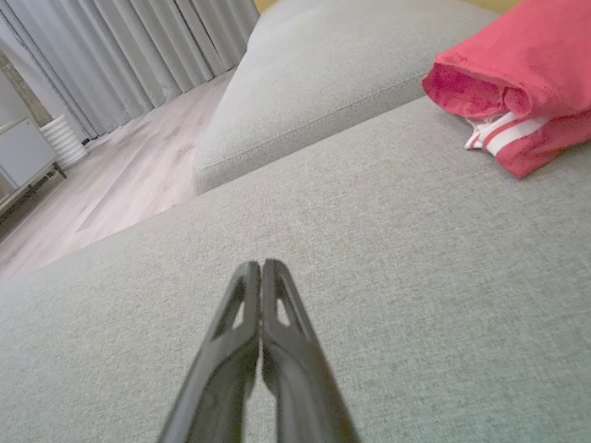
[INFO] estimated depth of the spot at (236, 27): 135.1 inches.
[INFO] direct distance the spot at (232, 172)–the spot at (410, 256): 18.9 inches.
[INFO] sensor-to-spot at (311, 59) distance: 31.5 inches.
